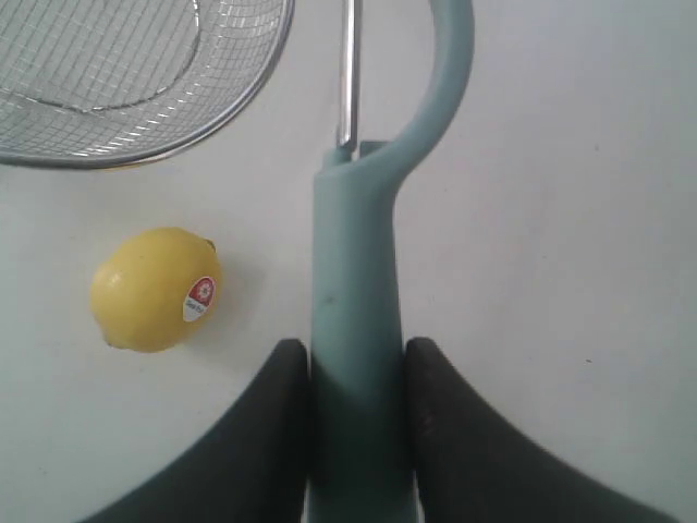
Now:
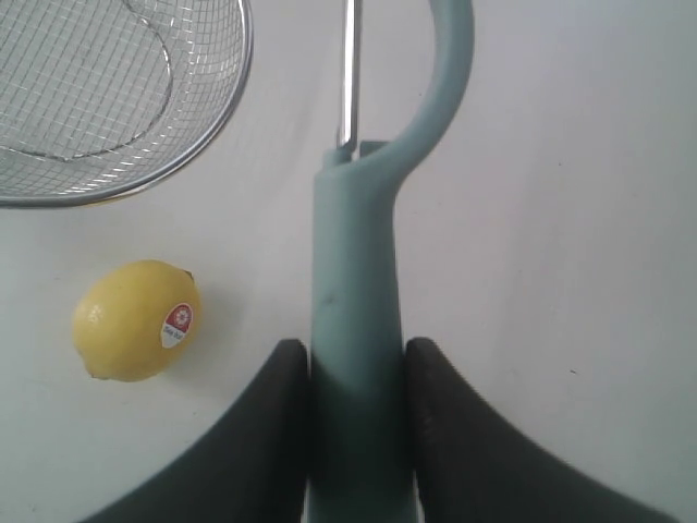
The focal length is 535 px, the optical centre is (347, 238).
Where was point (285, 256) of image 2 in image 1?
[310, 229]
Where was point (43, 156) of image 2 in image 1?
[60, 106]
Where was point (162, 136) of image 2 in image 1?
[188, 94]
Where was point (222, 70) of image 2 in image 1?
[257, 25]
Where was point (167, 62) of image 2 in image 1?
[195, 11]
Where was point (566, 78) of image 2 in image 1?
[617, 55]
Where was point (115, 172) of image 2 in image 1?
[138, 130]
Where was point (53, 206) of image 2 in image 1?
[75, 168]
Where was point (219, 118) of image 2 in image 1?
[254, 82]
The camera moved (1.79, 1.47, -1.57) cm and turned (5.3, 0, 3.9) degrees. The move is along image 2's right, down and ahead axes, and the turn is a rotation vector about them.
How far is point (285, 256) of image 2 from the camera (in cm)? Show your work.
Match in image 1: (310, 229)
Lens distortion: small
Corrected for the turn = (310, 229) rotated by (-5.3, 0, -3.9) degrees = (311, 281)
Shift in x = 311 - 285 = 26 px
Pixels from centre = 311 - 347 = -36 px
Depth = (focal length * move right - pixels from centre * move ahead) / shift = (535 * 1.79 - (-36) * (-1.57)) / 26 = (957.65 - 56.52) / 26 = 901.13 / 26 = 34.7 cm
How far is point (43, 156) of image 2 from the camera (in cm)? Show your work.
Match in image 1: (60, 106)
Lens distortion: small
Corrected for the turn = (60, 106) rotated by (-5.3, 0, -3.9) degrees = (58, 177)
Shift in y = 177 - 156 = 21 px
Pixels from centre = 177 - 238 = -61 px
Depth = (focal length * move down - pixels from centre * move ahead) / shift = (535 * 1.47 - (-61) * (-1.57)) / 21 = (786.45 - 95.77) / 21 = 690.68 / 21 = 32.9 cm
